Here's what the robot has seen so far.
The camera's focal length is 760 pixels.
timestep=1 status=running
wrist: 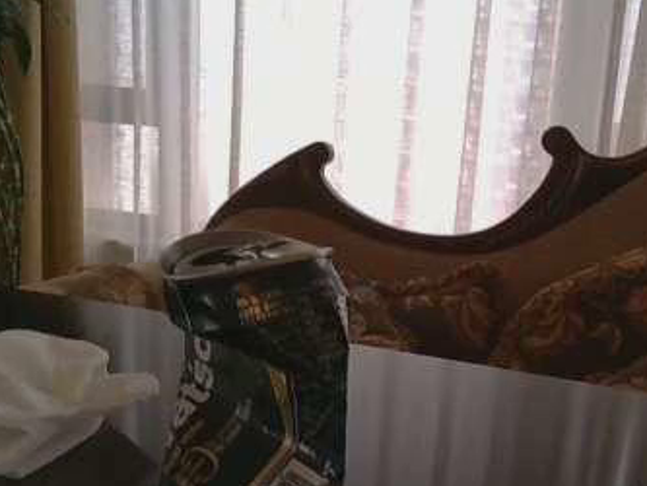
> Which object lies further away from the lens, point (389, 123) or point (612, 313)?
point (389, 123)
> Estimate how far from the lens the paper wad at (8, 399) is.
approximately 0.3 metres
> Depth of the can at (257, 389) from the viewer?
approximately 0.2 metres
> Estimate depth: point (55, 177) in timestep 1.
approximately 2.7 metres
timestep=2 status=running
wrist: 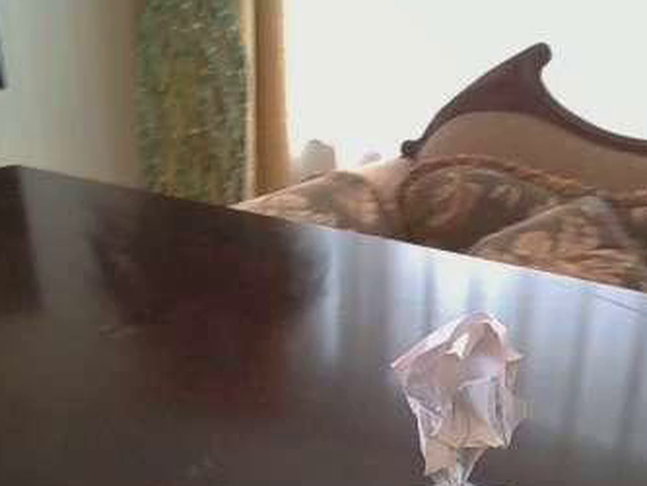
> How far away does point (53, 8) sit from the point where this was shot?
approximately 2.7 metres
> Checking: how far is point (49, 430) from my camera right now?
approximately 0.3 metres
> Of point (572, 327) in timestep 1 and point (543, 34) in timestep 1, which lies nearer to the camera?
point (572, 327) in timestep 1
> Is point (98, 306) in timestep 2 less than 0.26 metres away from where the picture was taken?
no
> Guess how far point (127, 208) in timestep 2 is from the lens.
approximately 0.7 metres
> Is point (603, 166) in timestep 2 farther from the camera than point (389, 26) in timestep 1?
no
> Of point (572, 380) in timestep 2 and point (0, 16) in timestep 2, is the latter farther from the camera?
yes
